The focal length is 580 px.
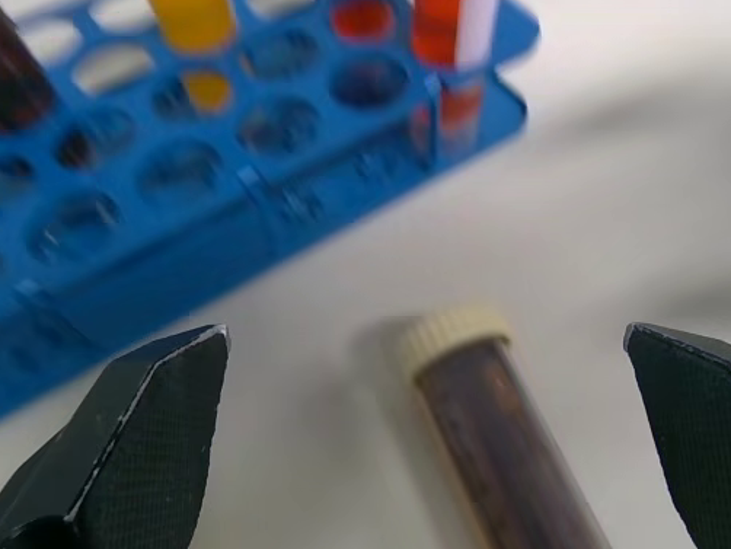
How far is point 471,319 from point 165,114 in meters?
0.13

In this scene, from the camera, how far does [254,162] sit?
0.18 metres

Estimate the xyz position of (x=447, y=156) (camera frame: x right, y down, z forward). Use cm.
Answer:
(3.2, -4.6, 22.8)

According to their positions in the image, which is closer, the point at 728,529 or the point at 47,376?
the point at 728,529

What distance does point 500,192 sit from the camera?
0.23 metres

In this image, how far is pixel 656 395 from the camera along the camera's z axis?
0.09 meters

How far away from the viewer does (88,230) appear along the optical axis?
0.589 ft

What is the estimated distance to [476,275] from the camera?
20.5 cm

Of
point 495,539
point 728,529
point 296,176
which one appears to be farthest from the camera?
point 296,176

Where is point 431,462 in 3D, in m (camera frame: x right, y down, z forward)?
(0.020, 0.056, 0.170)

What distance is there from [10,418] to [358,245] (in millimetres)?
132

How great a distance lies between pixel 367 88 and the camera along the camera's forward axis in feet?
0.70

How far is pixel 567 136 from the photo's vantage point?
23.7 cm

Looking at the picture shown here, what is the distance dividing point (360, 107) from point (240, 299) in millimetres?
82

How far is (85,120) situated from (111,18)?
0.09 m

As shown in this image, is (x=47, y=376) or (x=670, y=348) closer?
(x=670, y=348)

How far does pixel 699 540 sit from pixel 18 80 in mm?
217

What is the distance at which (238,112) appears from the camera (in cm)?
19.8

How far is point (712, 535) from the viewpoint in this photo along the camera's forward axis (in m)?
0.07

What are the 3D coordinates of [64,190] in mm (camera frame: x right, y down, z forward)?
(-96, -27, 185)

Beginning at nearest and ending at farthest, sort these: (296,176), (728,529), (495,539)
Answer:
(728,529), (495,539), (296,176)

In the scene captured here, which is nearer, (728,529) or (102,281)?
(728,529)

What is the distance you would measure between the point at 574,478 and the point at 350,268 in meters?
0.10
